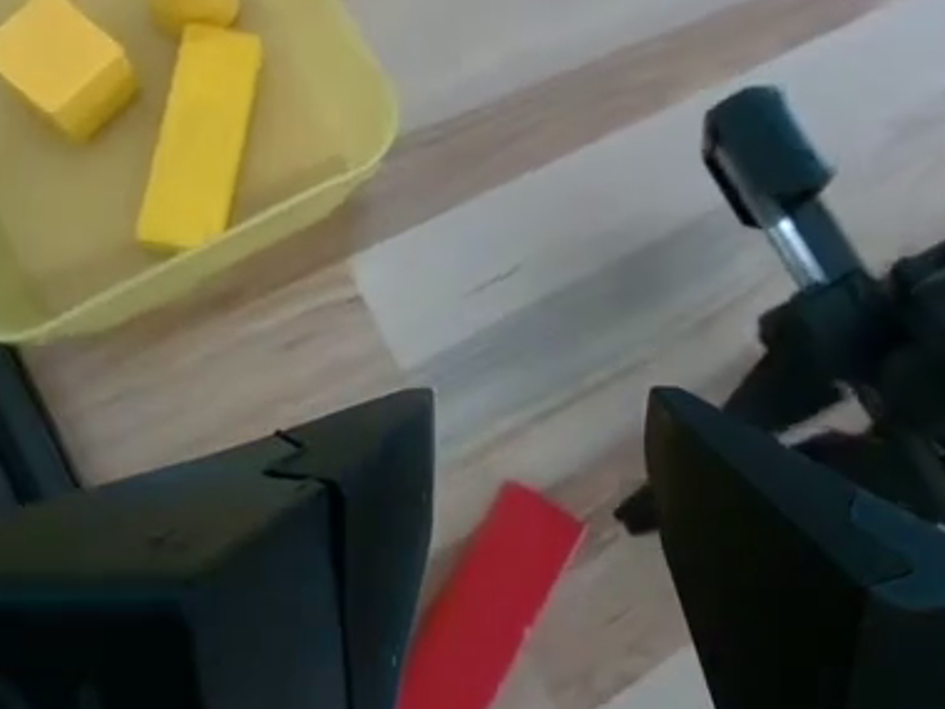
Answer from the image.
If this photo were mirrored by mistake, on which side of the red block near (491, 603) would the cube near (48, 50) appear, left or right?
right

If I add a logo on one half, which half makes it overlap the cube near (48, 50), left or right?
left

